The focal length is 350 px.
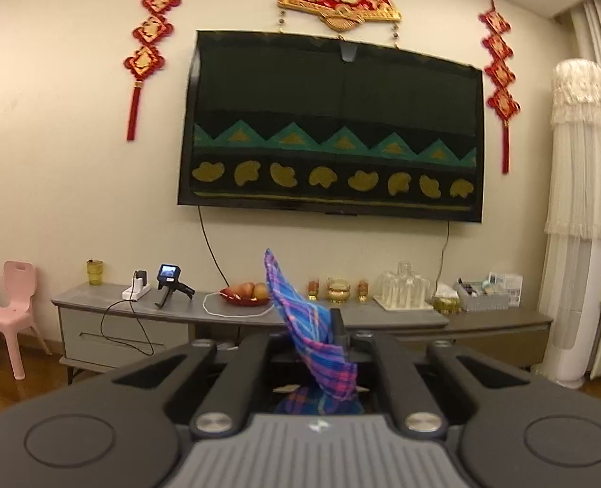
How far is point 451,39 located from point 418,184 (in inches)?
31.11

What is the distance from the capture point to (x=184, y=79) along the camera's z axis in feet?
4.440

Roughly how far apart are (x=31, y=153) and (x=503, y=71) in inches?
94.86

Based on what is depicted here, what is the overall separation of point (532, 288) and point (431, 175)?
869mm

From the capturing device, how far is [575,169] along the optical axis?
3.896ft

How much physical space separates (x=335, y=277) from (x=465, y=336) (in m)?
0.594

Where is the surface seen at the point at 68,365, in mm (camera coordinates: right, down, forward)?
(-927, 482, 1116)

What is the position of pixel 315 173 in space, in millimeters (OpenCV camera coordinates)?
(58, -275, 1359)

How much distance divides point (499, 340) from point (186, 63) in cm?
178.7

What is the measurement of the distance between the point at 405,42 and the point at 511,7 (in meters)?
0.809

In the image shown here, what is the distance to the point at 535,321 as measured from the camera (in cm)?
128.3

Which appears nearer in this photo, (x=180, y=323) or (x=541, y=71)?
(x=180, y=323)

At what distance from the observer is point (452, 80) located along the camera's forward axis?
52.70 inches

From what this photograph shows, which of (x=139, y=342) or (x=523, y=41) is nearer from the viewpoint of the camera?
(x=139, y=342)

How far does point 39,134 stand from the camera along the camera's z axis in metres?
1.309

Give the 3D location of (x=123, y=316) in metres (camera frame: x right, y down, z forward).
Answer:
(-0.637, 0.261, 1.130)

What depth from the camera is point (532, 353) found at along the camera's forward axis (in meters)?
1.277

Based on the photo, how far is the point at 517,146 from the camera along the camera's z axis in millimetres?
1472

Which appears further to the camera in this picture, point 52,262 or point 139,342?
point 52,262

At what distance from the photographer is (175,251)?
4.675 feet

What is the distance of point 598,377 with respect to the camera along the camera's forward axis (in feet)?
4.049
